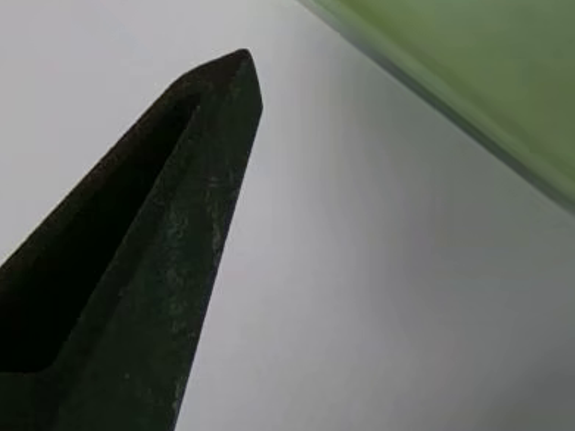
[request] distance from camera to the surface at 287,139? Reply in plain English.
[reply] In this image, the depth of the surface at 287,139 is roughly 21.4 cm.
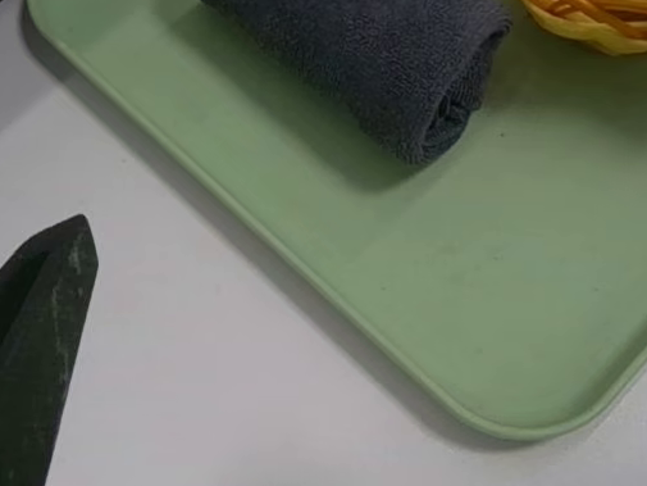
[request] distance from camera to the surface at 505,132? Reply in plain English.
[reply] In this image, the depth of the surface at 505,132 is roughly 29.4 cm.
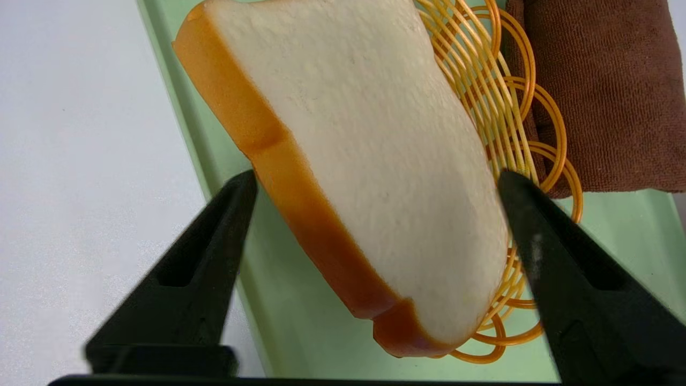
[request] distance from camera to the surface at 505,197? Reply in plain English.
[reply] In this image, the depth of the surface at 505,197 is roughly 11.1 cm.
